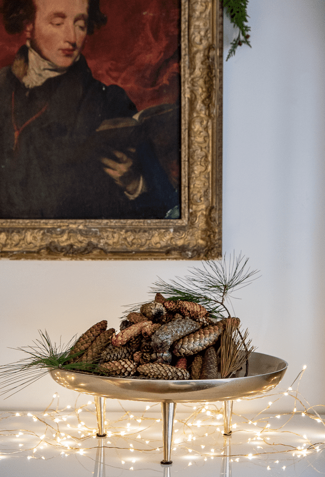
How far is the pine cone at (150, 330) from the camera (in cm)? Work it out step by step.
Opposite edges: (159, 323), (145, 338)
True span ≈ 4.6 cm
Span in the image = √((159 - 145)² + (338 - 323)²) = 21 px
Focal length ≈ 1080 px
Depth = focal length × true span / span in the image = 1080 × 4.6 / 21 = 236.6 cm
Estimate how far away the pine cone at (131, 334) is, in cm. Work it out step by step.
Opposite edges: (111, 342), (152, 323)
True span ≈ 9.9 cm
Span in the image = √((152 - 111)² + (342 - 323)²) = 45 px
Depth = focal length × true span / span in the image = 1080 × 9.9 / 45 = 237.6 cm
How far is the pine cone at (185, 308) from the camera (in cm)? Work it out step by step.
Opposite edges: (162, 303), (208, 313)
True span ≈ 10.6 cm
Span in the image = √((208 - 162)² + (313 - 303)²) = 47 px
Depth = focal length × true span / span in the image = 1080 × 10.6 / 47 = 243.6 cm
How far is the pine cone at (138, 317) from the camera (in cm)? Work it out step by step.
Opposite edges: (127, 320), (145, 316)
True span ≈ 4.0 cm
Span in the image = √((145 - 127)² + (320 - 316)²) = 18 px
Depth = focal length × true span / span in the image = 1080 × 4.0 / 18 = 240.0 cm
